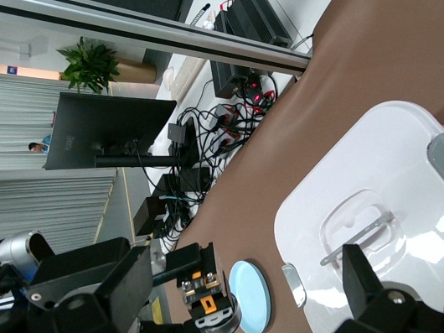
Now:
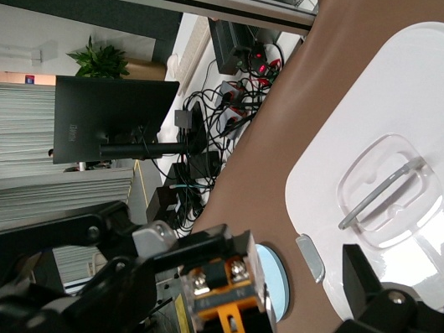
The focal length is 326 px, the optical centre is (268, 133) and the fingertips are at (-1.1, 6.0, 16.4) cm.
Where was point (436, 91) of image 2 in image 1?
[405, 161]
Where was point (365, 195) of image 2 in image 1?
[345, 238]
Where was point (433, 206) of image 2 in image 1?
[398, 254]
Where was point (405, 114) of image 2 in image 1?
[381, 174]
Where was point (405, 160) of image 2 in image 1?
[378, 213]
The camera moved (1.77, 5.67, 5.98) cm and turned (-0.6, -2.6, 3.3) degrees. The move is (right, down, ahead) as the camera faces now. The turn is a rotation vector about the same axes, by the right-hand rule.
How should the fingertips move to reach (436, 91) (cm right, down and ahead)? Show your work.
Match in image 1: (405, 161)
Lens distortion: small
With the camera's turn undone = (405, 161) rotated by (0.6, 2.6, -3.3) degrees = (424, 150)
Disparity in y = 150 - 91 = 59 px
Pixels from centre = 150 - 133 = 17 px
Depth = (focal length * move down - pixels from centre * move ahead) / disparity = (326 * 5.67 - 17 * 5.98) / 59 = (1848.42 - 101.66) / 59 = 1746.76 / 59 = 29.6 cm
Right of the camera = (x - centre x) * depth / focal length = (436 - 268) * 29.6 / 326 = 15.3 cm
Down from the camera = (y - centre y) * depth / focal length = (91 - 133) * 29.6 / 326 = -3.8 cm
From the fingertips = (right, down, depth) - fingertips = (15.3, -3.8, 29.6) - (-1.1, 6.0, 16.4) = (16.4, -9.8, 13.2) cm
If I closed now, would that point be between the fingertips? no
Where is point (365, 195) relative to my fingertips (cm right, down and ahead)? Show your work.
Match in image 1: (345, 238)
Lens distortion: small
With the camera's turn undone = (345, 238) rotated by (0.6, 2.6, -3.3) degrees = (366, 230)
Disparity in y = 230 - 195 = 35 px
Pixels from centre = 230 - 133 = 97 px
Depth = (focal length * move down - pixels from centre * move ahead) / disparity = (326 * 5.67 - 97 * 5.98) / 35 = (1848.42 - 580.06) / 35 = 1268.36 / 35 = 36.2 cm
Right of the camera = (x - centre x) * depth / focal length = (365 - 268) * 36.2 / 326 = 10.8 cm
Down from the camera = (y - centre y) * depth / focal length = (195 - 133) * 36.2 / 326 = 6.9 cm
From the fingertips = (right, down, depth) - fingertips = (10.8, 6.9, 36.2) - (-1.1, 6.0, 16.4) = (11.9, 0.9, 19.8) cm
If I closed now, would that point be between the fingertips? no
